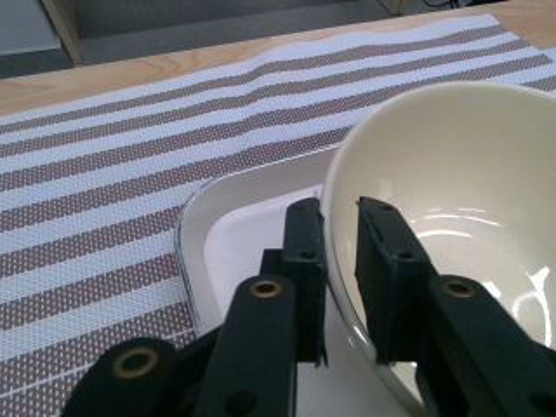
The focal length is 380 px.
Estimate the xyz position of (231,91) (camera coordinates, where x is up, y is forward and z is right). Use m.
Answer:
(0.070, 0.227, -0.027)

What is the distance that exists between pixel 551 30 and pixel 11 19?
1.259 metres

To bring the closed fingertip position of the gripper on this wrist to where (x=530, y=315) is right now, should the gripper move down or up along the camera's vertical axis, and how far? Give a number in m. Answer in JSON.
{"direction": "down", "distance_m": 0.031}

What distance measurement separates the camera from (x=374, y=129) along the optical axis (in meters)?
0.114

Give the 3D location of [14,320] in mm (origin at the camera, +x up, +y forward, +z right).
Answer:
(-42, 147, -99)

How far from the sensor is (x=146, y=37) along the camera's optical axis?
1.289 metres

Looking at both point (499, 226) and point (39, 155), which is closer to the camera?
point (499, 226)

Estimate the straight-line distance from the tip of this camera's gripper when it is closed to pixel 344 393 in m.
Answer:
0.062

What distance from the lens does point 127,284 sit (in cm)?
15.6

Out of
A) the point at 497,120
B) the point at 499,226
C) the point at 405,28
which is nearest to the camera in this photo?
the point at 497,120

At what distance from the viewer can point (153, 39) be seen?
4.218 feet

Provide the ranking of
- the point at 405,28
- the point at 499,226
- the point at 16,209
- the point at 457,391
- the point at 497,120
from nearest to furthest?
1. the point at 457,391
2. the point at 497,120
3. the point at 499,226
4. the point at 16,209
5. the point at 405,28

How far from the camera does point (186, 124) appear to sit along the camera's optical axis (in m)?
0.208

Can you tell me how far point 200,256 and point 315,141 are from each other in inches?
3.42

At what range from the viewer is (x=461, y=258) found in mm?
146

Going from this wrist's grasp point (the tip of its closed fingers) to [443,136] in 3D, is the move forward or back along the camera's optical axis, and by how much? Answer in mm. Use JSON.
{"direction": "forward", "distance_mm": 19}

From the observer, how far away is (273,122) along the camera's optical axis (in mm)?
210

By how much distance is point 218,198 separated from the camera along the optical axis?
0.171 m

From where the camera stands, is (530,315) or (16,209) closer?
(530,315)

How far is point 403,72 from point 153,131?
0.159 meters

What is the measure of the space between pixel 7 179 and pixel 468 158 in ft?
0.674

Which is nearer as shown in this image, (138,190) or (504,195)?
(504,195)

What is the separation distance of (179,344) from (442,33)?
27.1cm

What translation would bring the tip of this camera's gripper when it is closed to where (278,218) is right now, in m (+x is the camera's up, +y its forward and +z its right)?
(0.003, 0.061, -0.016)

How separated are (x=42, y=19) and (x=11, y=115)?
42.88 inches

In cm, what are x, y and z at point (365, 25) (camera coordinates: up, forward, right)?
(15.0, 30.4, 7.2)

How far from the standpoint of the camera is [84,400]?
0.052 metres
